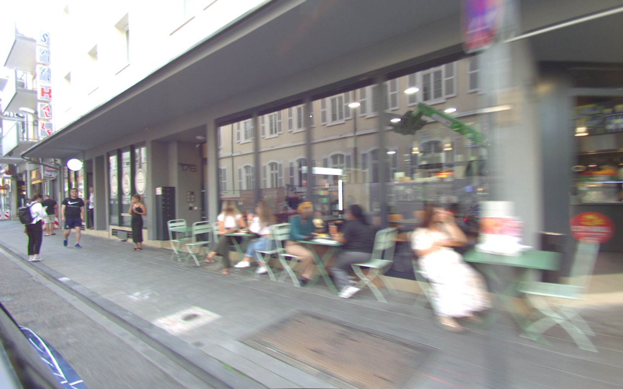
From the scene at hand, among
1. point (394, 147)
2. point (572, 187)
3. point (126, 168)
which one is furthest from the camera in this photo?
point (394, 147)

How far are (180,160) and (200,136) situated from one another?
4.21 feet

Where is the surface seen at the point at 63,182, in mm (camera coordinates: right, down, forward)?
(-12323, -551, 16373)

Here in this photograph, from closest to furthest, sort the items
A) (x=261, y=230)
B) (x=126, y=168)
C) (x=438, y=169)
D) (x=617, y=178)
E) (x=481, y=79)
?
(x=481, y=79) < (x=261, y=230) < (x=617, y=178) < (x=438, y=169) < (x=126, y=168)

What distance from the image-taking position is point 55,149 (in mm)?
13247

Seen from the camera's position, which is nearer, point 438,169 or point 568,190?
point 568,190

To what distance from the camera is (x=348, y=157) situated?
465 inches

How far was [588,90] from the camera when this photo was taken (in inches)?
168

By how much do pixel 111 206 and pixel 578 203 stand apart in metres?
13.5

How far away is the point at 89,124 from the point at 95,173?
195 inches

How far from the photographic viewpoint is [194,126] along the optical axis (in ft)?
26.0

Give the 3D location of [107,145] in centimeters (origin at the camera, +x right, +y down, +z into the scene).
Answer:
(-734, -171, 1193)

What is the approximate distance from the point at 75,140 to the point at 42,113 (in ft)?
25.2

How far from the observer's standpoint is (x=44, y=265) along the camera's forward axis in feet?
25.5

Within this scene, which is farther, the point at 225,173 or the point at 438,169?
the point at 438,169

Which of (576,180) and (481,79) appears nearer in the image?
(481,79)

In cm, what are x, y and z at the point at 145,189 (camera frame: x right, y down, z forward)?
(-500, -11, 1003)

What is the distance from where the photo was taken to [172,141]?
9766mm

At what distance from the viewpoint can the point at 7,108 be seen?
64.8 ft

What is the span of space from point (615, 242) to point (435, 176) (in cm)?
353

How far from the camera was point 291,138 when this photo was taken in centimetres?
1005

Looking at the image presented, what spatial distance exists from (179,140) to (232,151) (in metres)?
2.73

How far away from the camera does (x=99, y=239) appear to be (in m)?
12.2
